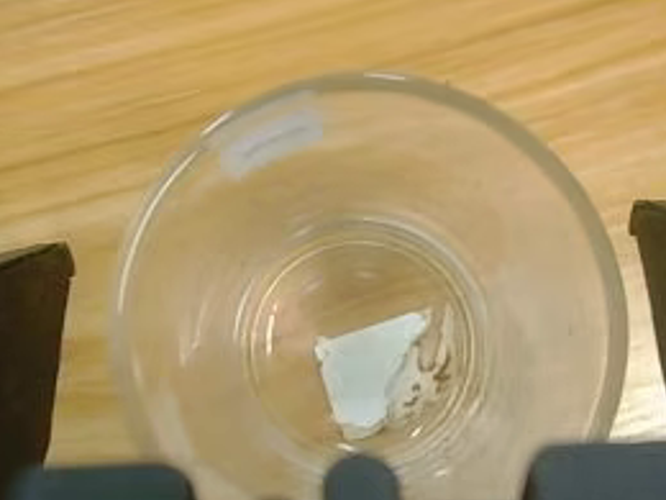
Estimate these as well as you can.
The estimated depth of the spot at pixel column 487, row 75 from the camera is 19.7 cm.
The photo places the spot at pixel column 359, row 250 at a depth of 18.5 cm.
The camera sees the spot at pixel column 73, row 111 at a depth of 19.6 cm.
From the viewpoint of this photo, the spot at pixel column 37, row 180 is 19.3 cm away.
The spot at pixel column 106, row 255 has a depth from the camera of 19.0 cm.
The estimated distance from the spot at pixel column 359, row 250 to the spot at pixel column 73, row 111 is 8.1 cm.
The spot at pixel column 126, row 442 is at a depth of 18.2 cm.
